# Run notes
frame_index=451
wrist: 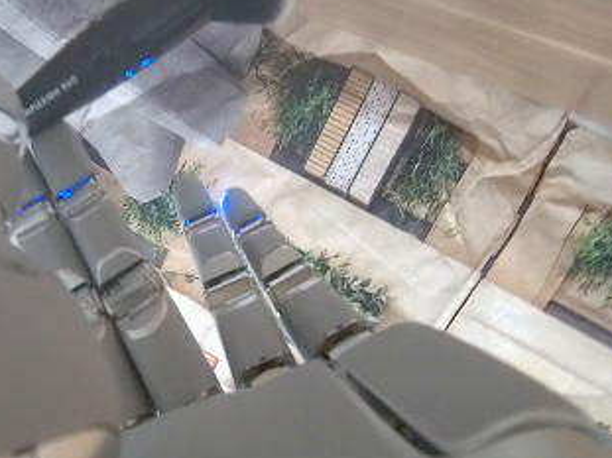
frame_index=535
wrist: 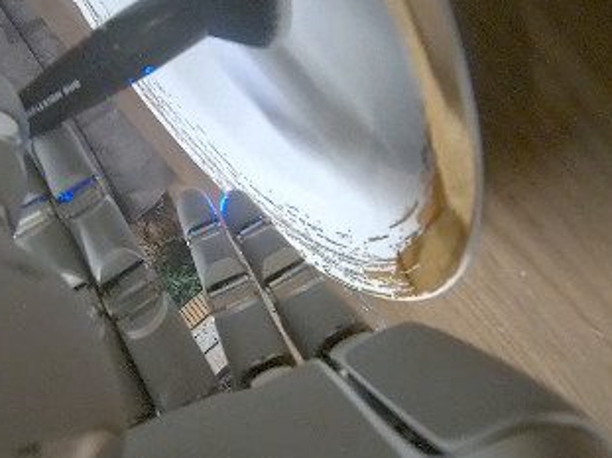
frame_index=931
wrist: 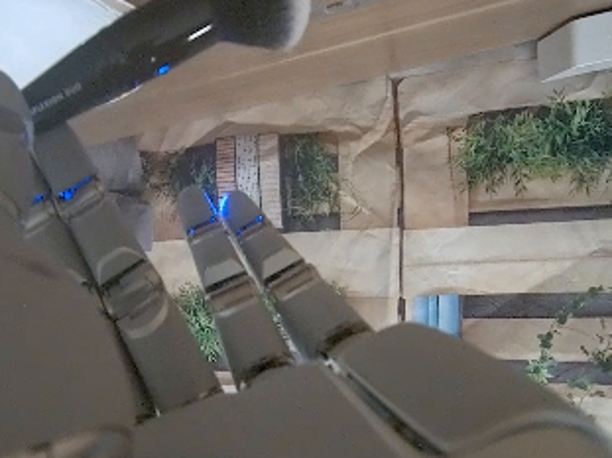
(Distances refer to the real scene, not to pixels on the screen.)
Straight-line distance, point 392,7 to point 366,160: 24.2 cm.
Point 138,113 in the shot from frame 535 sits 44.4 cm from the camera.
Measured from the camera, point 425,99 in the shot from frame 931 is 63.0 cm away.
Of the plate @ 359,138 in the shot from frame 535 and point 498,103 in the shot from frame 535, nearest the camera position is point 498,103 in the shot from frame 535.
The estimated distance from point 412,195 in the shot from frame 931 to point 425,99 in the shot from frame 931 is 11.1 cm.
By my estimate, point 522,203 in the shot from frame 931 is 63.3 cm from the camera.
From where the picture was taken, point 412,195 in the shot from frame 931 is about 61.9 cm away.
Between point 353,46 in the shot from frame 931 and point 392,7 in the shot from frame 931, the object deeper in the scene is point 353,46 in the shot from frame 931.
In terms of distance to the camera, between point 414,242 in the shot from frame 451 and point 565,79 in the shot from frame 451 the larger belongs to point 414,242 in the shot from frame 451.
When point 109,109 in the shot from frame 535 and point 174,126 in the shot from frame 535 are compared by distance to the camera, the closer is point 174,126 in the shot from frame 535.
